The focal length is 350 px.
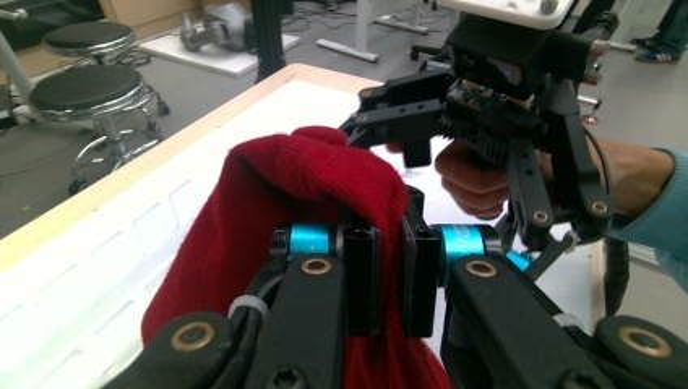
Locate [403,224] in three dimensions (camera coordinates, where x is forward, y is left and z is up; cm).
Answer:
(8.8, -1.5, -0.7)

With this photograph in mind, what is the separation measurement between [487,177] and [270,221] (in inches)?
5.77

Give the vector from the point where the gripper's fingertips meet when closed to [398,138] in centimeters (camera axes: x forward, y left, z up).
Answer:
(9.1, -2.2, 4.0)

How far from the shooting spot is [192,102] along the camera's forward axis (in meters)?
1.89

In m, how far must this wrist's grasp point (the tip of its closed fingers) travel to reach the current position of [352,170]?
0.03

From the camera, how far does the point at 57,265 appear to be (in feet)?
1.15

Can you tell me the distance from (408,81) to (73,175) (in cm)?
152.8

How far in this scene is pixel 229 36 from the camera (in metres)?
2.23

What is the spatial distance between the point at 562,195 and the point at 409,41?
9.122ft

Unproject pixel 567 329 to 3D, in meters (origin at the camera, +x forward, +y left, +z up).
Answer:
(0.061, -0.039, -0.024)

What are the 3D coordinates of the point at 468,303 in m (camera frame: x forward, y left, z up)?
(0.065, -0.023, -0.020)

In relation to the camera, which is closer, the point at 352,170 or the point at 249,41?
the point at 352,170

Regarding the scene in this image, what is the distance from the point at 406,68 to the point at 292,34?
3.273ft

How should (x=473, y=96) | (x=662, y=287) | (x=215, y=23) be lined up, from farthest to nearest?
(x=215, y=23), (x=662, y=287), (x=473, y=96)

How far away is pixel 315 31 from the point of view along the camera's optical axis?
9.080ft

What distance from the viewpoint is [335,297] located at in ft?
0.20

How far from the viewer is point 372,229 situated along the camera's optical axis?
0.277ft

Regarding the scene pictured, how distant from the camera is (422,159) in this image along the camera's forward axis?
0.711 ft

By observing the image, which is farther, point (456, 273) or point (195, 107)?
point (195, 107)

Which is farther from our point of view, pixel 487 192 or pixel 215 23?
pixel 215 23

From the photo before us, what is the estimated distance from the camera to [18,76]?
150.4 cm

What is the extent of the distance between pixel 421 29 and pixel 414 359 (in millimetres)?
3103

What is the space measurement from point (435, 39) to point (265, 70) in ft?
5.61

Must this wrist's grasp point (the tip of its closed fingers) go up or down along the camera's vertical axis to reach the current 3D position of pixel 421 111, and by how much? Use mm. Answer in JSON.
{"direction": "up", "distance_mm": 54}

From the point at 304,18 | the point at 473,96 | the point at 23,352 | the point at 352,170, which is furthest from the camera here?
the point at 304,18

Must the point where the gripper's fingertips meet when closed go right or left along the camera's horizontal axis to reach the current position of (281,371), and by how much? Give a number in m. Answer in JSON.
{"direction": "left", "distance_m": 0.018}

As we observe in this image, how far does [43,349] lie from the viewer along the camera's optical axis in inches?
10.44
